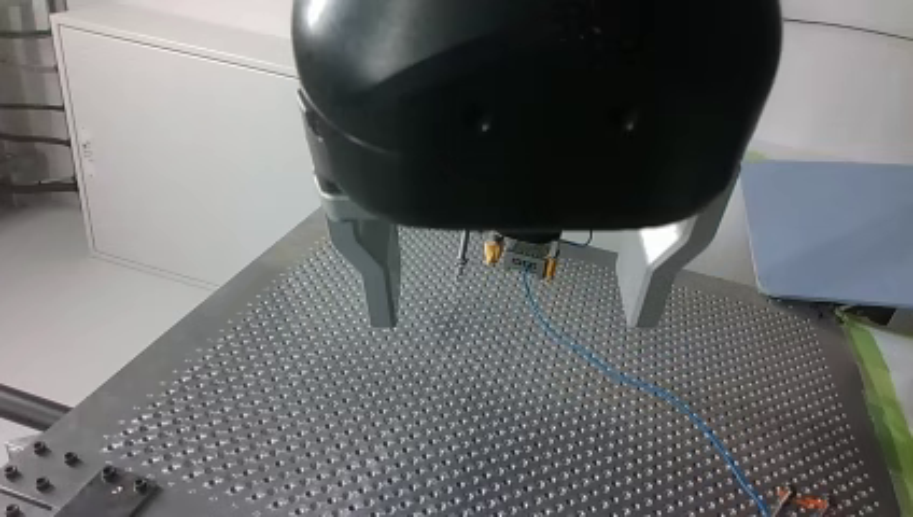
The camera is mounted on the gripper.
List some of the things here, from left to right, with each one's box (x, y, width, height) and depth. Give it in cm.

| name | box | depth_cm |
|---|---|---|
| white cabinet | [56, 6, 263, 281] | 175.0 |
| orange connector | [484, 241, 20, 24] | 70.9 |

